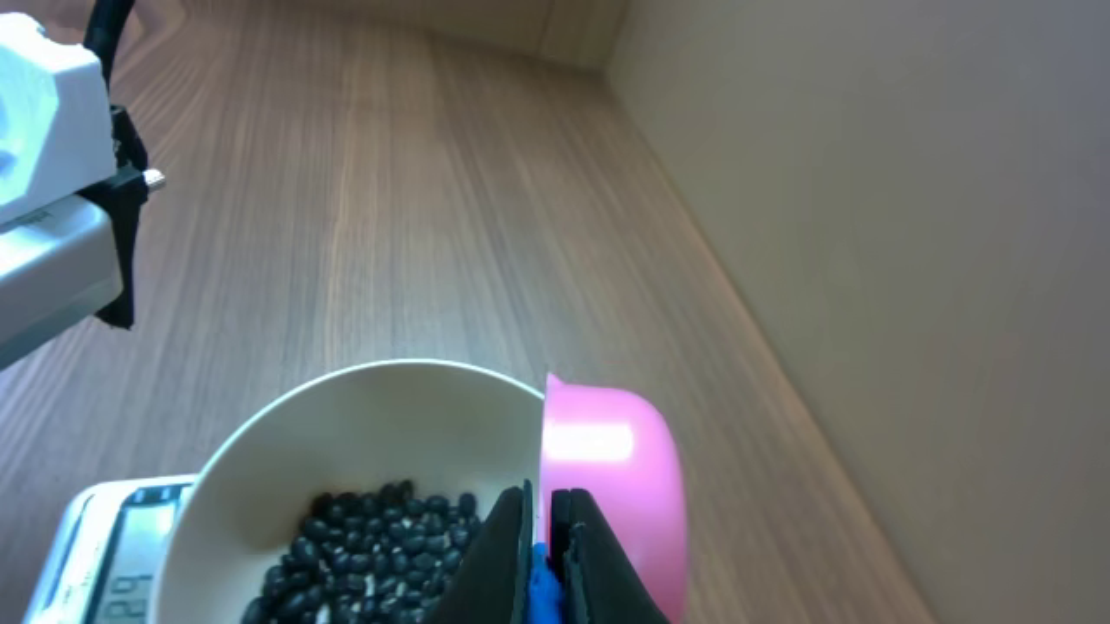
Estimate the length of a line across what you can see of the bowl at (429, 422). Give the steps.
Physical span ≈ 14.2 cm
Opposite edges: (168, 546), (533, 390)
Span in the image = √((533 − 168)² + (546 − 390)²) = 397 px
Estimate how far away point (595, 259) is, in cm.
51.8
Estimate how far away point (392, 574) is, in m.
0.232
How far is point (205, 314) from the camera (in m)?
0.349
